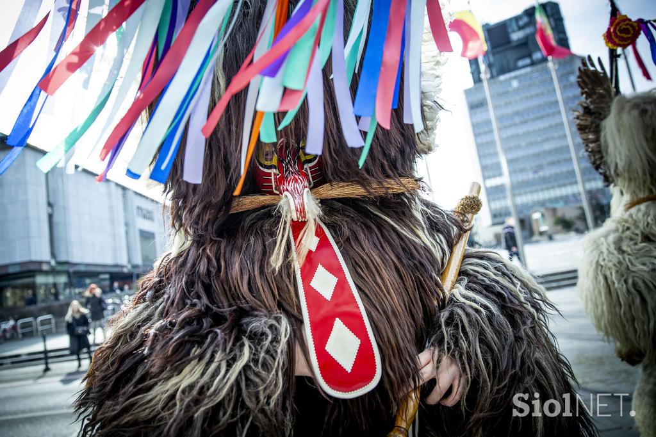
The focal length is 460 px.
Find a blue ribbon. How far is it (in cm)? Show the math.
Pixel: (175, 127)
Opposite edges: (156, 180), (213, 45)
Size in the image = √((213 - 156)² + (180 - 45)²) = 147 px
Physical size ≈ 18.7 cm
Distance from the camera = focal length · physical size / size in the image = 460 · 18.7 / 147 = 58.5 cm
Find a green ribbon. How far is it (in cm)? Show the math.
Pixel: (80, 129)
Opposite edges: (47, 172), (123, 26)
Size in the image = √((123 - 47)² + (172 - 26)²) = 165 px
Physical size ≈ 22.2 cm
Distance from the camera = focal length · physical size / size in the image = 460 · 22.2 / 165 = 61.9 cm
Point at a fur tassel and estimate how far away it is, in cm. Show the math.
Pixel: (287, 230)
Opposite edges: (276, 272), (309, 191)
Size in the image = √((309 - 276)² + (272 - 191)²) = 87 px
Physical size ≈ 12.2 cm
Distance from the camera = focal length · physical size / size in the image = 460 · 12.2 / 87 = 64.5 cm
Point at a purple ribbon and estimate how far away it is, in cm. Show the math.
Pixel: (195, 132)
Opposite edges: (190, 182), (211, 62)
Size in the image = √((211 - 190)² + (182 - 62)²) = 122 px
Physical size ≈ 14.8 cm
Distance from the camera = focal length · physical size / size in the image = 460 · 14.8 / 122 = 55.8 cm
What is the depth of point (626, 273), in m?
1.081
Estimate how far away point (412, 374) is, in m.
0.605
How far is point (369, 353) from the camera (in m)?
0.591
